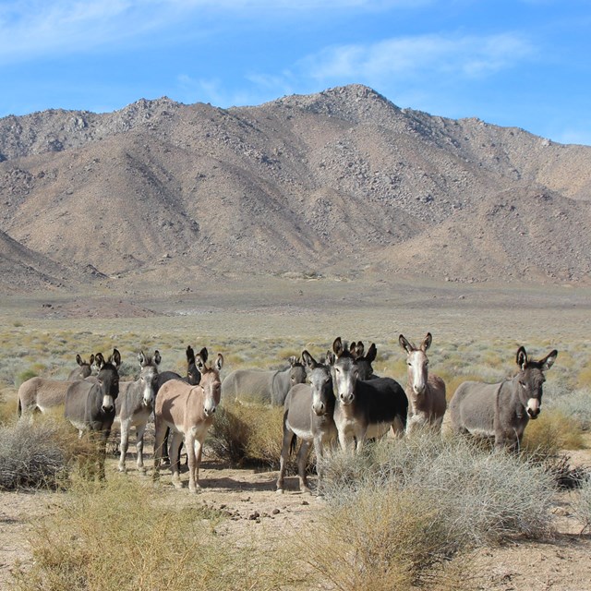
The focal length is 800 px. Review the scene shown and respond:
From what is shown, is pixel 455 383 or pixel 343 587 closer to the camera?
pixel 343 587

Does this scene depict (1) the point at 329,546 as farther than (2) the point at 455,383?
No

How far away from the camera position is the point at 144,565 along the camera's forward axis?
5.14 meters

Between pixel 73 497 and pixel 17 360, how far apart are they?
76.0 ft

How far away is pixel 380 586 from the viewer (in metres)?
5.57

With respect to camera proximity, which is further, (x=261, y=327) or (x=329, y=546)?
(x=261, y=327)

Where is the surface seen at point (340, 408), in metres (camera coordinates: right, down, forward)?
(0.55, 1.39, 9.84)

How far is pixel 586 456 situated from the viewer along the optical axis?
13.9 meters

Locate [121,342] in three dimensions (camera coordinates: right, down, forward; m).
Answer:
(-8.89, 2.38, 40.84)

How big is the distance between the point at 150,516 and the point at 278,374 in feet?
33.7

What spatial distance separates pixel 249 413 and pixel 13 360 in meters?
17.8

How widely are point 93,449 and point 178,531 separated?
18.1 feet

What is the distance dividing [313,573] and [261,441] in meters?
6.84

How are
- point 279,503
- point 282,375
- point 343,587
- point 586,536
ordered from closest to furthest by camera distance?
point 343,587 < point 586,536 < point 279,503 < point 282,375

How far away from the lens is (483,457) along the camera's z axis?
8.59m

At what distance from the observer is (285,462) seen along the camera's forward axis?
439 inches

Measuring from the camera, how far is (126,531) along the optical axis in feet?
19.5

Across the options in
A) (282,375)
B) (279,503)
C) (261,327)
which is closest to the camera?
(279,503)

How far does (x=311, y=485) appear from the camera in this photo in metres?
11.2

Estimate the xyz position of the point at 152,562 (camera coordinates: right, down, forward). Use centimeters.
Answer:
(-93, 174, 521)

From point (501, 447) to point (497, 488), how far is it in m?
1.89

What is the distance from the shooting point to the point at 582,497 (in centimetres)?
860

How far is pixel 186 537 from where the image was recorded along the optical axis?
5.93 m
